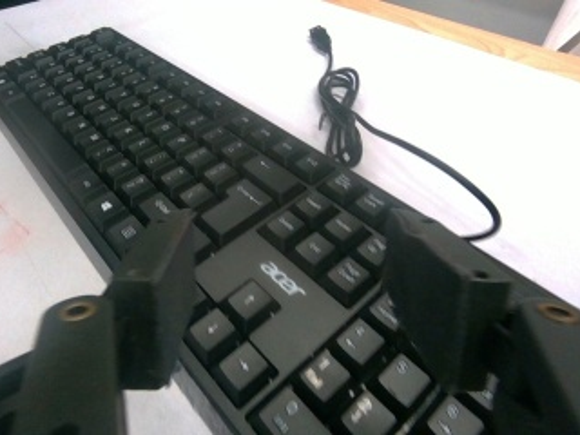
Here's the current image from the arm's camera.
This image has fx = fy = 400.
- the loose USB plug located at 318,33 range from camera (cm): 37
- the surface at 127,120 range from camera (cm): 24
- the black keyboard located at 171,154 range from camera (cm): 23
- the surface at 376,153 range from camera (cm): 26
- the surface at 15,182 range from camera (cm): 23
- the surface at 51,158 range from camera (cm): 22
